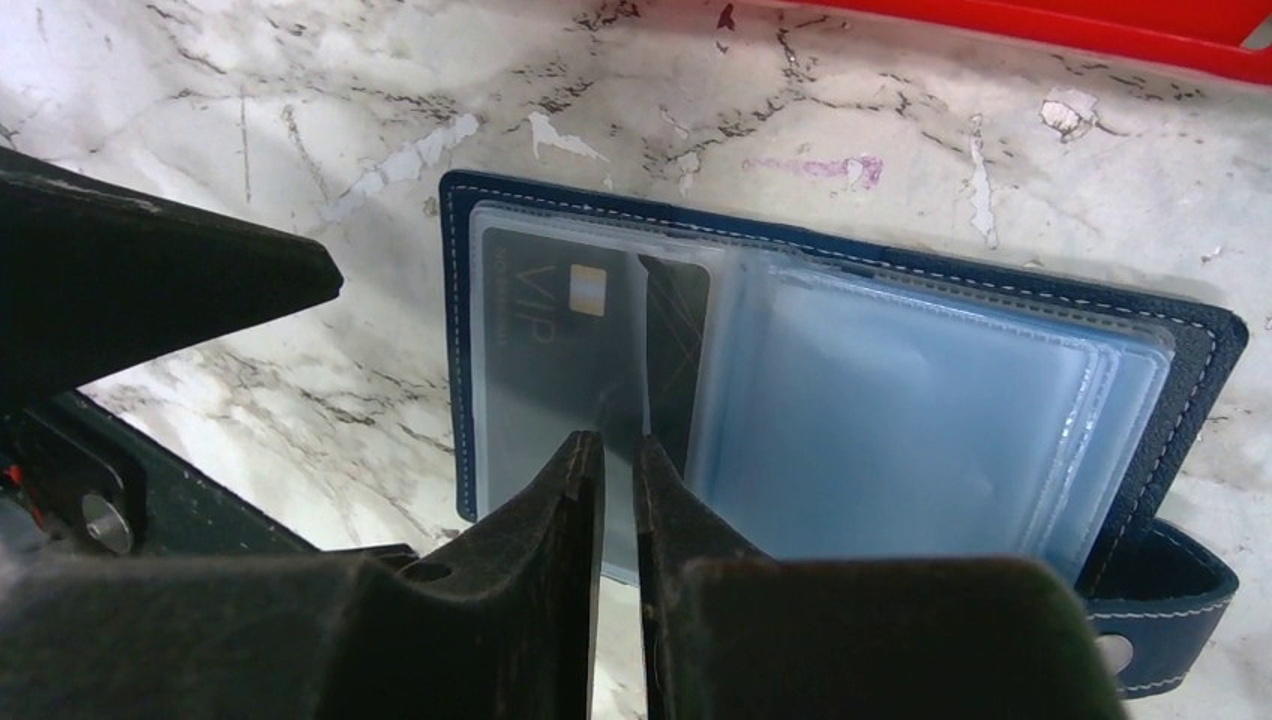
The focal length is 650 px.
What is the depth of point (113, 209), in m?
0.106
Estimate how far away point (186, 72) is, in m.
0.180
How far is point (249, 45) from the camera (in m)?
0.168
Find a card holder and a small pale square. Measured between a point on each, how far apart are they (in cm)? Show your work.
Card holder: pixel (903, 404), depth ≈ 12.3 cm
Small pale square: pixel (585, 276), depth ≈ 14.3 cm
Offset across the image ≈ 6.8 cm
Depth offset = 14.3 − 12.3 = 2.0 cm
Distance = √(offset across the image² + depth offset²) = √(6.8² + 2.0²) = 7.1 cm
